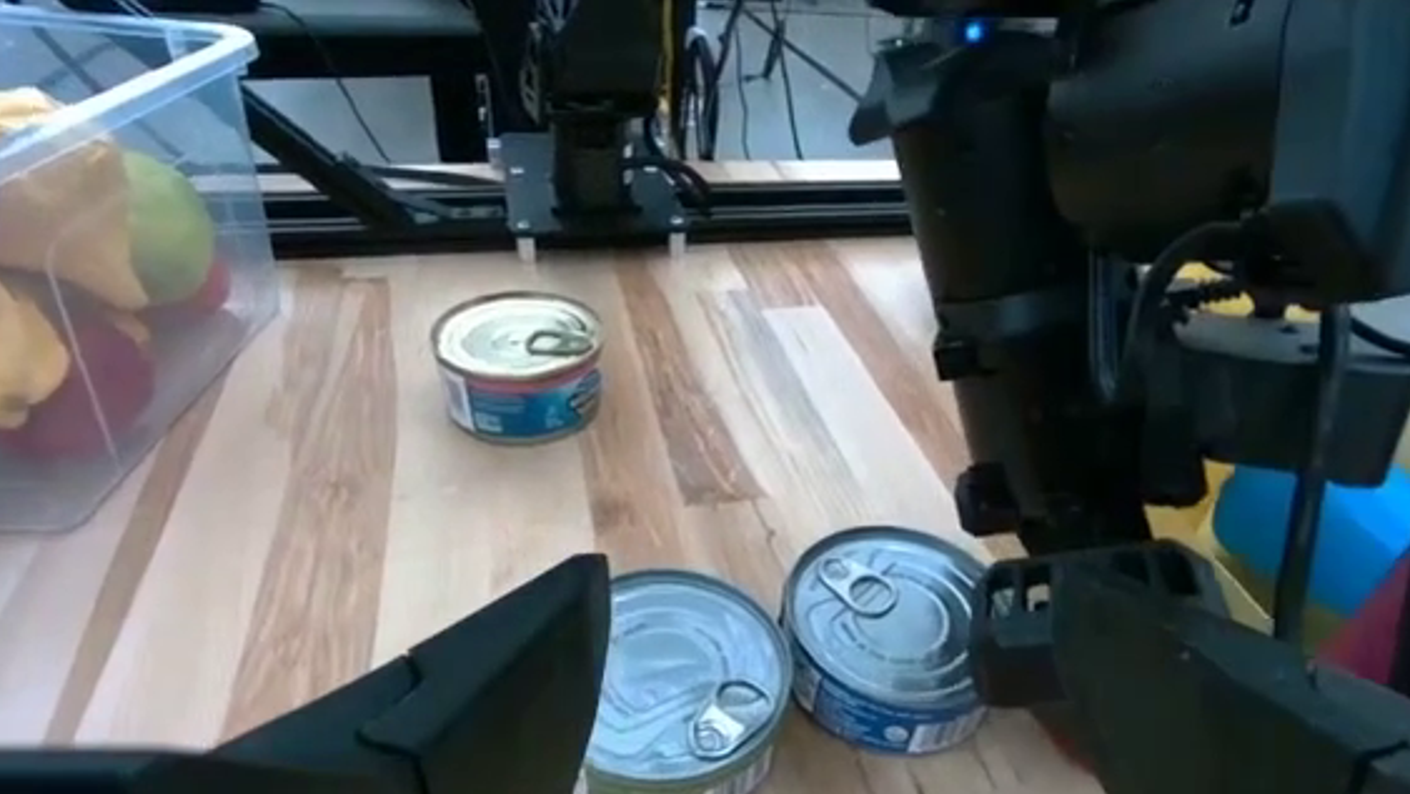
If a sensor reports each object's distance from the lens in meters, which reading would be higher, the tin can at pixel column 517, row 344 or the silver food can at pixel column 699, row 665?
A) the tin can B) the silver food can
A)
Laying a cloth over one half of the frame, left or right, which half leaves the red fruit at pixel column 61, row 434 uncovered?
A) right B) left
A)
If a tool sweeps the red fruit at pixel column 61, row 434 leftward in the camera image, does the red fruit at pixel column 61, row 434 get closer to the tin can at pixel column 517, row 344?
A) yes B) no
B)
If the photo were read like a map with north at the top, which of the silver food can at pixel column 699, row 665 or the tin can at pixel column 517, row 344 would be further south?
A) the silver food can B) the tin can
A)
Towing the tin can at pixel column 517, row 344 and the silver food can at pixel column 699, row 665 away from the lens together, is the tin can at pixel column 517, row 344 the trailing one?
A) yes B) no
B)
